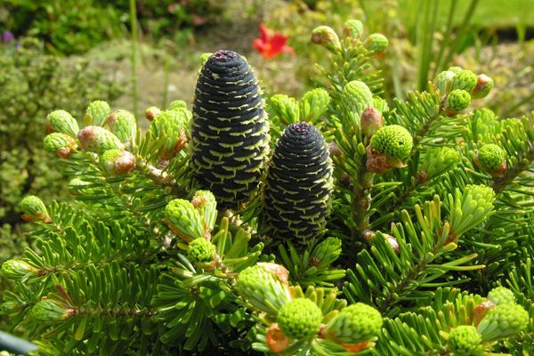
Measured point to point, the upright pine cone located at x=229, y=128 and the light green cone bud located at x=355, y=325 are 4.6 in apart.
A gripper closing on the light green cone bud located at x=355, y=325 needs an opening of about 0.6 in.
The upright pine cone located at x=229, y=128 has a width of 1.4 in.
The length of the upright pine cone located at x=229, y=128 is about 2.8 in.
